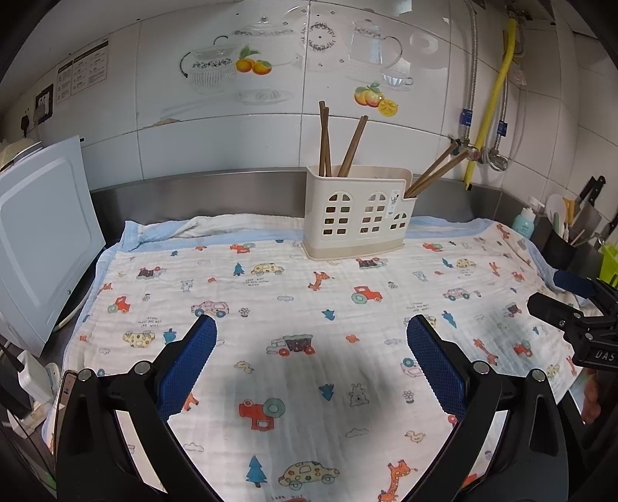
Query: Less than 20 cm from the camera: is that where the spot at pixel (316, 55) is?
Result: No.
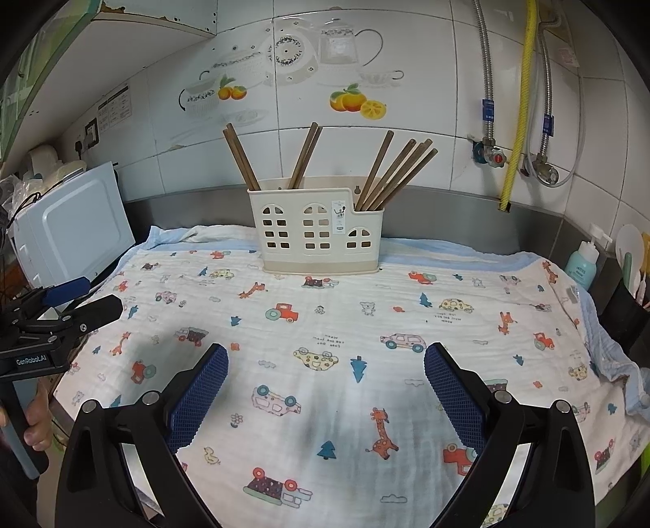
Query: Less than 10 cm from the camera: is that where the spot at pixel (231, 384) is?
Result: No.
